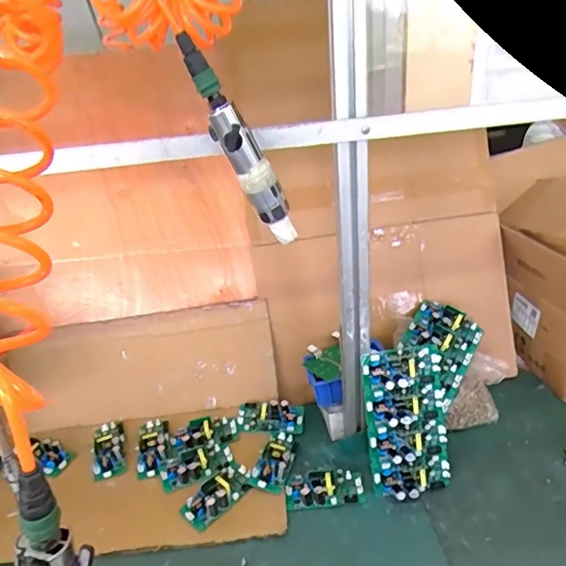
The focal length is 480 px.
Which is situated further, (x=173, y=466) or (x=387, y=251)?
(x=387, y=251)

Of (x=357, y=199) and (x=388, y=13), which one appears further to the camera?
(x=357, y=199)

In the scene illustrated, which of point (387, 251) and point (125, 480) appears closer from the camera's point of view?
point (125, 480)

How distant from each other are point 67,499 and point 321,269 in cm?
57.0

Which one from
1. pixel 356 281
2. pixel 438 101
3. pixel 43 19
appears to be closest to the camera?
pixel 43 19

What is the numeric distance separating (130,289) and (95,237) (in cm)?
12.4

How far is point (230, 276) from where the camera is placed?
93.6cm

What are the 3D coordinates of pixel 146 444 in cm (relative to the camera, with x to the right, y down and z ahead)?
(-23.2, 27.6, 82.2)

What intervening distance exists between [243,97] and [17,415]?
2.497ft

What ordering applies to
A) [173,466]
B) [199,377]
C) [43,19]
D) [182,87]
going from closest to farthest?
[43,19], [173,466], [199,377], [182,87]

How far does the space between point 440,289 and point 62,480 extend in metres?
0.74

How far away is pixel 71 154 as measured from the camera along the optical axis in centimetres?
51.9

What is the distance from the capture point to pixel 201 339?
3.010 feet

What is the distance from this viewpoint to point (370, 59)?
1.783ft

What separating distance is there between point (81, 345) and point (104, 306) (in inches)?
3.34

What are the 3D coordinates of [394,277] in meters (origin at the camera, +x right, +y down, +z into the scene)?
(0.211, -0.010, 0.912)

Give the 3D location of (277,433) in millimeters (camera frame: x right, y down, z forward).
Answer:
(-10, 261, 836)

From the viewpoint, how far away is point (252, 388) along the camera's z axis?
89.8 centimetres

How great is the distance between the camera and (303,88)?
999 mm

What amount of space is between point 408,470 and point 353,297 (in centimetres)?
26.8

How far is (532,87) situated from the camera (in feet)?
1.85

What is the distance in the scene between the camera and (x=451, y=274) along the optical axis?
0.91 metres

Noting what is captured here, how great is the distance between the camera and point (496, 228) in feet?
2.95
